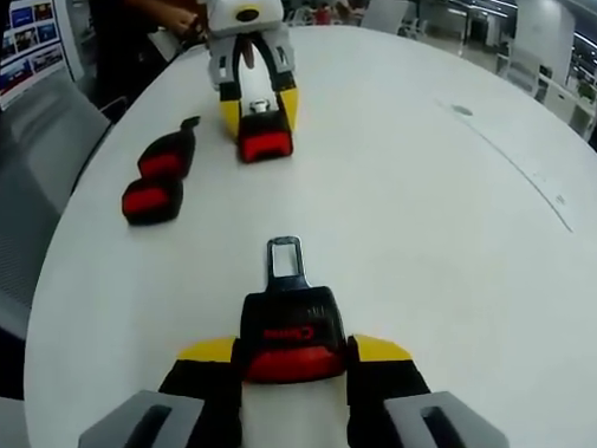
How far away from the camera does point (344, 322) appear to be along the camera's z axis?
136 millimetres

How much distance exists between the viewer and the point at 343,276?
0.515ft

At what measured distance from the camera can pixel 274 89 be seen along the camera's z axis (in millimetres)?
249

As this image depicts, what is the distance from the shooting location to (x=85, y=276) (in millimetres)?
158

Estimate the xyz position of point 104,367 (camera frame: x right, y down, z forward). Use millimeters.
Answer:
(-129, 96, 109)

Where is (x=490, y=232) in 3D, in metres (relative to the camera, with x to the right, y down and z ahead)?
(0.171, 0.005, 0.175)

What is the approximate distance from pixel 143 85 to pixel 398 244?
4.849ft

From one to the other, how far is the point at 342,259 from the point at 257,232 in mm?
65

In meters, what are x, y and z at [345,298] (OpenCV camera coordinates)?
(0.029, 0.045, 0.147)

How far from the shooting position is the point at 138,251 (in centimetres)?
17.5

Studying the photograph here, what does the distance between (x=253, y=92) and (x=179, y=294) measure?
0.353 meters

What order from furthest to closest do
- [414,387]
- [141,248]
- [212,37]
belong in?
1. [212,37]
2. [141,248]
3. [414,387]

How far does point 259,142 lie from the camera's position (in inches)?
8.78

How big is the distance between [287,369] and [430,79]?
60.4cm

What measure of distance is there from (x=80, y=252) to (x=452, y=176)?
1.266 ft

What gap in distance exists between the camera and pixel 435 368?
112 mm

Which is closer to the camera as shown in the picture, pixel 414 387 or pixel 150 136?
pixel 414 387

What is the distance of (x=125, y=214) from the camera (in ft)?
0.586

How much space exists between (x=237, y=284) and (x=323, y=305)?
6.3 centimetres

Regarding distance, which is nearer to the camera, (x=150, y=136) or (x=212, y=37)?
(x=212, y=37)

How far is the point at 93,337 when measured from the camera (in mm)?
123

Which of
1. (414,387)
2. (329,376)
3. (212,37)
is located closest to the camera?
(414,387)

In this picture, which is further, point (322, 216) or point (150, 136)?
point (150, 136)
